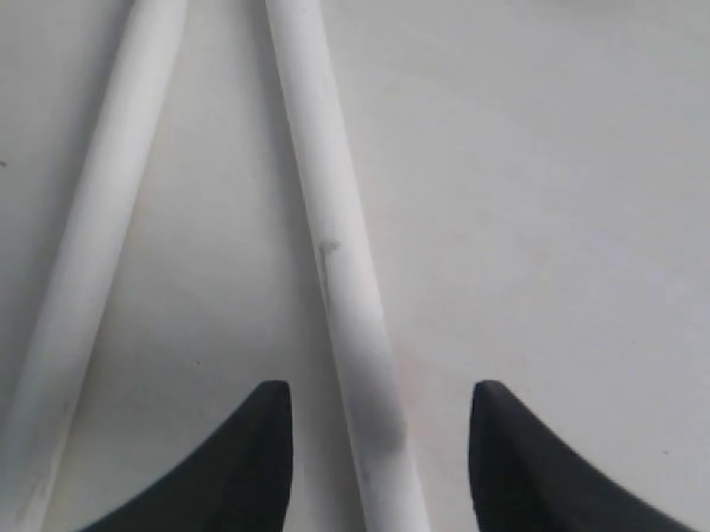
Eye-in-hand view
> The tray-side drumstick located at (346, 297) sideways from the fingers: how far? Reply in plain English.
It's 0.009 meters left.
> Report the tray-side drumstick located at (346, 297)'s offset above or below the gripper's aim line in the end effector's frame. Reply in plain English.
Target offset 0.012 meters up.
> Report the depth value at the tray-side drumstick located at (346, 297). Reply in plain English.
It's roughly 0.152 meters from the lens.
